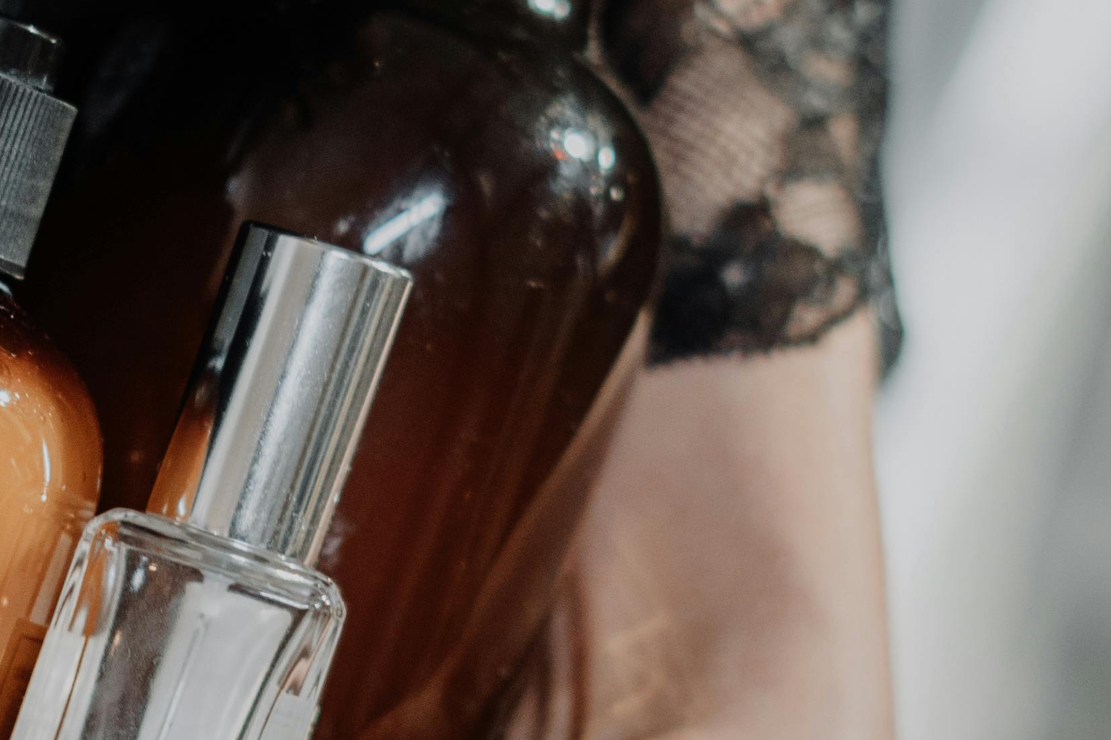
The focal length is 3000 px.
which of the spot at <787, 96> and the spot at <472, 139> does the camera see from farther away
The spot at <787, 96>.
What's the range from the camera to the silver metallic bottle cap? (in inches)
13.2 in.
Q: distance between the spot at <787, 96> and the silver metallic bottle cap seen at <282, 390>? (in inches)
5.9 in.
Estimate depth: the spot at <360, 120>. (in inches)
13.8 in.
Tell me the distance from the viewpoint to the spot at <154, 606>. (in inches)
13.1 in.
